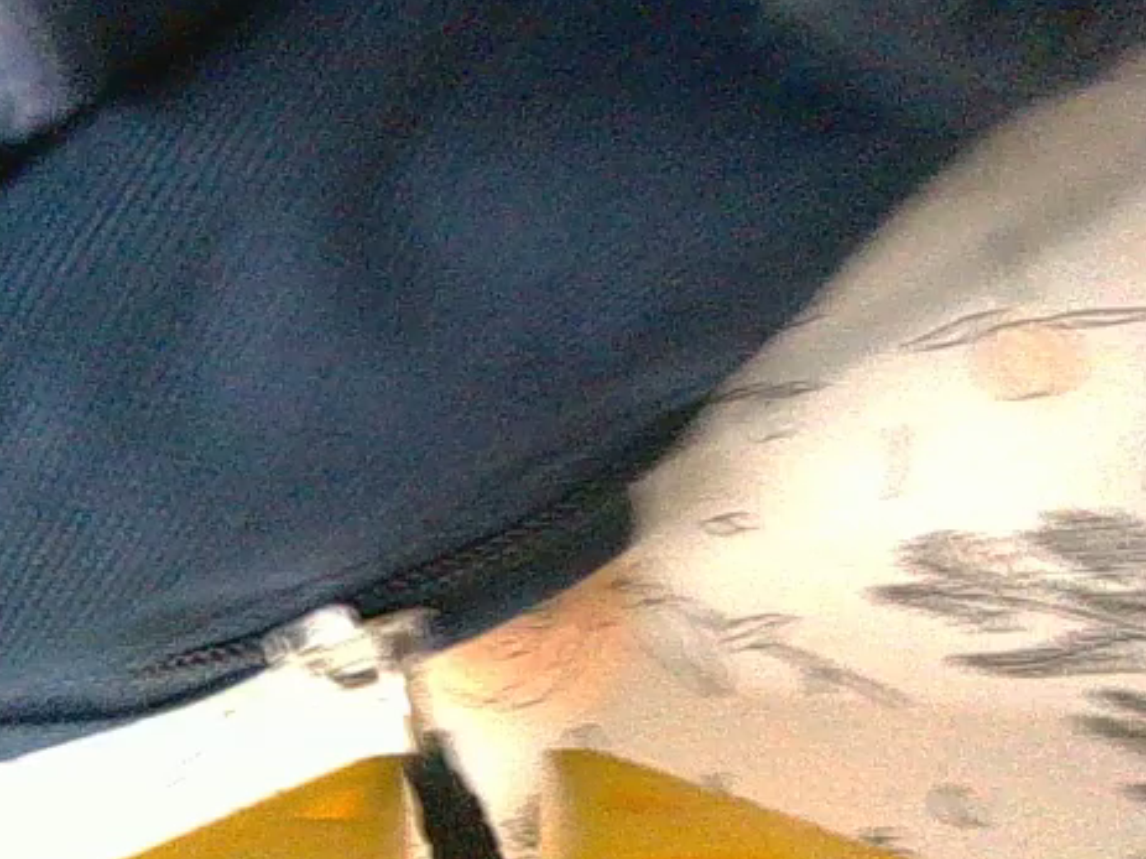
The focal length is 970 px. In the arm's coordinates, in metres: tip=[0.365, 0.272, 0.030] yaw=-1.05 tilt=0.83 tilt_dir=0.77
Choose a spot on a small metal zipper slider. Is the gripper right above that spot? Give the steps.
Small metal zipper slider: pixel (335, 639)
Going straight down, the gripper lands at: (516, 797)
Error right in the picture ≈ -0.017 m
Error up in the picture ≈ 0.017 m
Picture right, in the arm's axes = (cos(yaw), sin(yaw)) = (cos(-1.05), sin(-1.05)) = (0.498, -0.867)
Picture up, in the arm's axes = (-sin(yaw), cos(yaw)) = (0.867, 0.498)
Move = error right · picture right + error up · picture up = -0.017 · (0.498, -0.867) + 0.017 · (0.867, 0.498) = (0.006, 0.023) m
New position = tip + move = (0.365, 0.272) + (0.006, 0.023) = (0.371, 0.295) m
Length of the move = √(0.006² + 0.023²) = 0.024 m
Lined up (within 0.02 m)? 0.024 ≥ 0.02, so no
